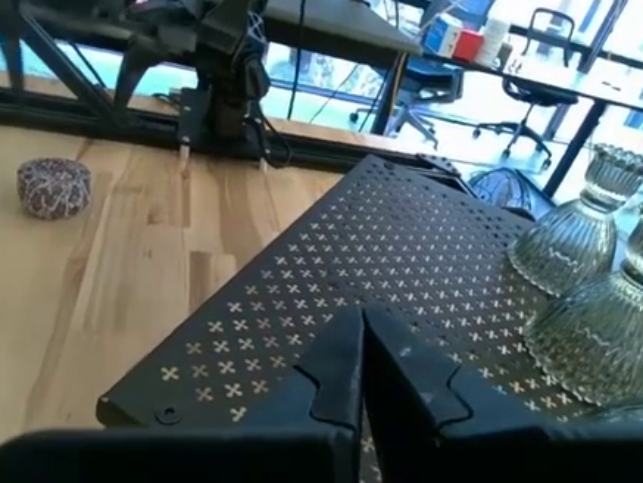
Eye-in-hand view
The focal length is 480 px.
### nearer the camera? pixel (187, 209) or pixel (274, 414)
Pixel (274, 414)

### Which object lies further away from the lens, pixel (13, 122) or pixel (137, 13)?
Pixel (13, 122)

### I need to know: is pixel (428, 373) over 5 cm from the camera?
Yes

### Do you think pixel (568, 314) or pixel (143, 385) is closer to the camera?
Pixel (143, 385)

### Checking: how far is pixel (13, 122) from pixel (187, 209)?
25 cm

